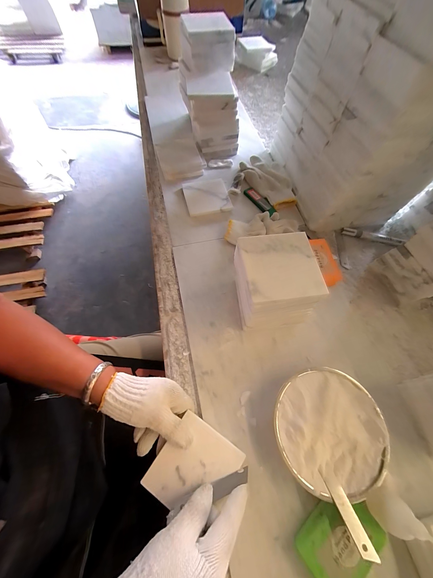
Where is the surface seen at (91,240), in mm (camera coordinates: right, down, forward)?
(-878, -342, 1519)

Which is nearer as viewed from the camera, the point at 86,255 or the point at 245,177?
the point at 245,177

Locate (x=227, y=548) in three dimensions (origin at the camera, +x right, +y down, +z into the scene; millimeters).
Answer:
(11, 259, 217)

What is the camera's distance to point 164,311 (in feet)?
1.35

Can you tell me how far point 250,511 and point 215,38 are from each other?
840 millimetres

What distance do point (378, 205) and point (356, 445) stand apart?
44.7cm

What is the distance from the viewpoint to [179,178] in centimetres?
55.3

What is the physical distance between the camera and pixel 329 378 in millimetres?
315

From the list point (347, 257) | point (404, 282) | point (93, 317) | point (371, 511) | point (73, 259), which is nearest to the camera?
point (371, 511)

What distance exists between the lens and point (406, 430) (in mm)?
334

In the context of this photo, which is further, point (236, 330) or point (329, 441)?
point (236, 330)

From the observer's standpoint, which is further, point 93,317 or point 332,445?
point 93,317

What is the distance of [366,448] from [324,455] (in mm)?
58

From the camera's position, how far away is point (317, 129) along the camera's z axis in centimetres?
42.7

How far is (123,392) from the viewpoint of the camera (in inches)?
11.00

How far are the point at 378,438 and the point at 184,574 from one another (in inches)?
10.49

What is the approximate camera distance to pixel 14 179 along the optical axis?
1281mm

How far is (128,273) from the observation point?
1367 millimetres

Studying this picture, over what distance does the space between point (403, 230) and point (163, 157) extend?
60.2 cm

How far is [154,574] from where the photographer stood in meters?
0.19

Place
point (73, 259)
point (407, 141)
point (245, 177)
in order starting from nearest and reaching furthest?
point (407, 141) < point (245, 177) < point (73, 259)

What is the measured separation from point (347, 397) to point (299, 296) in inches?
6.86

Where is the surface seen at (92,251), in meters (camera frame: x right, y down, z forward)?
(-0.846, -0.255, 1.476)
